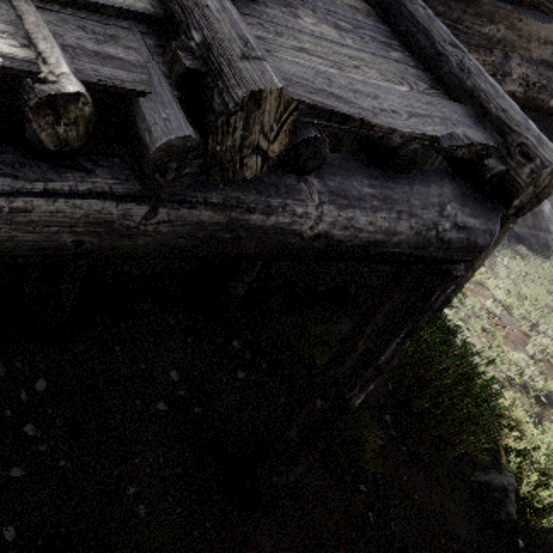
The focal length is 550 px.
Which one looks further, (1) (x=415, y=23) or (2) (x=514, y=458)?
(2) (x=514, y=458)

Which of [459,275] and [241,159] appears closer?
[241,159]

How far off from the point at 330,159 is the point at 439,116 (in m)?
0.82

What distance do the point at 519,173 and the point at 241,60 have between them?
218 centimetres

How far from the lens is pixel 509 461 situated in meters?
8.35

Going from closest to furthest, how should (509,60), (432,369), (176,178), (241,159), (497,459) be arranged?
(176,178) → (241,159) → (509,60) → (432,369) → (497,459)

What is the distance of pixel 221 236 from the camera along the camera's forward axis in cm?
252

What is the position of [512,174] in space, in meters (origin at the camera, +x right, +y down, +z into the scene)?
(1.38, -0.61, 3.73)

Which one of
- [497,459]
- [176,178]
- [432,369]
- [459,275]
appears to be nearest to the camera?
[176,178]

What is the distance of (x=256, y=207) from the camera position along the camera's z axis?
8.44ft

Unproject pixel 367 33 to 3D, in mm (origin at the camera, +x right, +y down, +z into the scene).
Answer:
(555, -1616, 3944)

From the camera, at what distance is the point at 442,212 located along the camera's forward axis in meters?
3.54

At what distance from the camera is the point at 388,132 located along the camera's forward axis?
3.02 m

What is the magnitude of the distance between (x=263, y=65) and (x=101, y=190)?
2.66 ft

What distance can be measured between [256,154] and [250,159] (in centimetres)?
4

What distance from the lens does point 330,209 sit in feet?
9.51

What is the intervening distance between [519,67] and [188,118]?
5450mm

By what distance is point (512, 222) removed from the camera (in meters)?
9.03

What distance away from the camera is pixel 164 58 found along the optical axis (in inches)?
89.2

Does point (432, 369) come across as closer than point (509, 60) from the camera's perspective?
No

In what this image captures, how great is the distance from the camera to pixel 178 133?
199cm

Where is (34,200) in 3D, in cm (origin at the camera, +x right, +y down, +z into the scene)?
(-88, -28, 185)

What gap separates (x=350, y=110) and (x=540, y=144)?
59.4 inches
